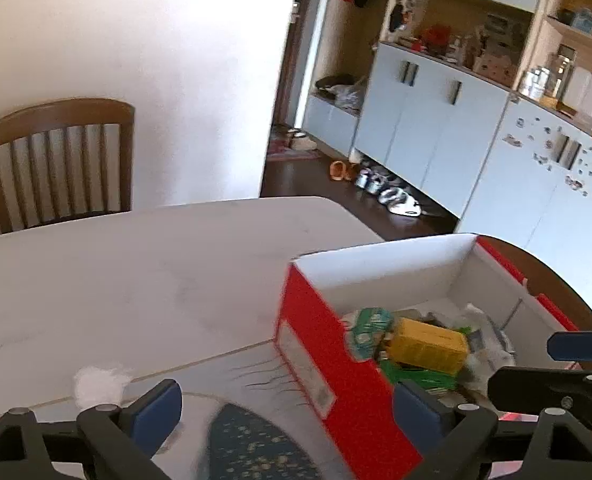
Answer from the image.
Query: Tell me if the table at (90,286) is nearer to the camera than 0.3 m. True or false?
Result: false
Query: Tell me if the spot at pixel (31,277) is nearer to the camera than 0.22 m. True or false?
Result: false
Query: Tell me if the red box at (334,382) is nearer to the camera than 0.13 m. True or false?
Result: false
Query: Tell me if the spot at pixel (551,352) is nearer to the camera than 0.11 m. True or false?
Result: false
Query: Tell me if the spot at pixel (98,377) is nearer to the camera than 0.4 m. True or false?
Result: true
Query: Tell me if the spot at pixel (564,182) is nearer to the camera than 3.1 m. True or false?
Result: true
